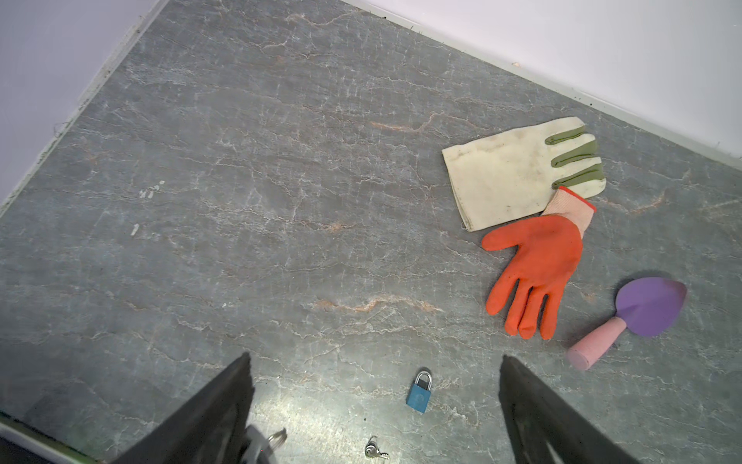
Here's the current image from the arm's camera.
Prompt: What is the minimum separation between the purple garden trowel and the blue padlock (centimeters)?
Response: 17.3

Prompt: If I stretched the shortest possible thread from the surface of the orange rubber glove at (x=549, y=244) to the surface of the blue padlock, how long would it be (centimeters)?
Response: 10.9

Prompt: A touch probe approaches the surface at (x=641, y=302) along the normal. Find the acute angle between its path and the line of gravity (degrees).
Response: 7

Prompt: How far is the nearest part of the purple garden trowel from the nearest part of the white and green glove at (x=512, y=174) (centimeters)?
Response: 12.7

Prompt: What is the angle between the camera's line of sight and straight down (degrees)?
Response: 12

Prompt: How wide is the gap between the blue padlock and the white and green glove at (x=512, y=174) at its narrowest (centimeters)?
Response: 18.9

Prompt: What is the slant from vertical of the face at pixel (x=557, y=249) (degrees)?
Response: 84

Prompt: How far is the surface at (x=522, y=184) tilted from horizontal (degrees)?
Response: 7

